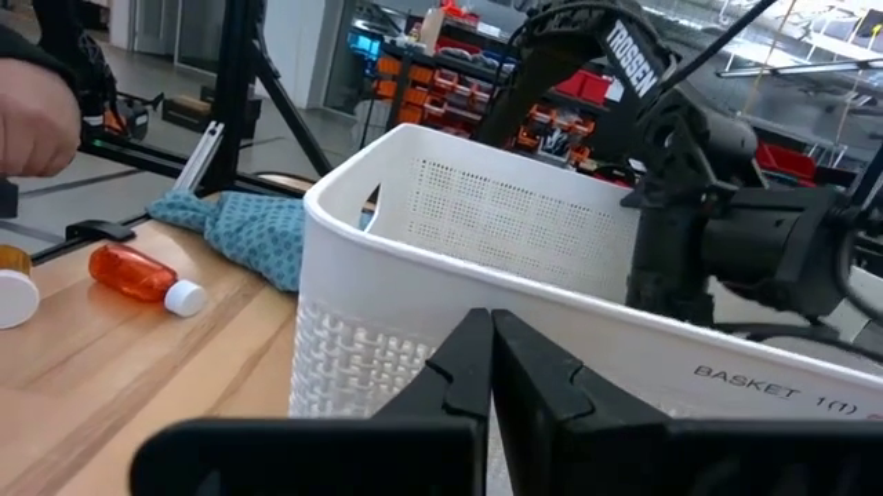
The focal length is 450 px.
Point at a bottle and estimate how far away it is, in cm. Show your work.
Location: (124, 269)
Opposite edges: (92, 253), (201, 308)
Size in the image = sqrt((201 - 92)**2 + (308 - 253)**2) = 122 px
Real size ~ 11.0 cm
Distance = focal length * real size / size in the image = 450 * 11.0 / 122 = 40.6 cm
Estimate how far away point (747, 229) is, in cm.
27.6
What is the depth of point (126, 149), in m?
0.714
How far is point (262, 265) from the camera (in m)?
0.486
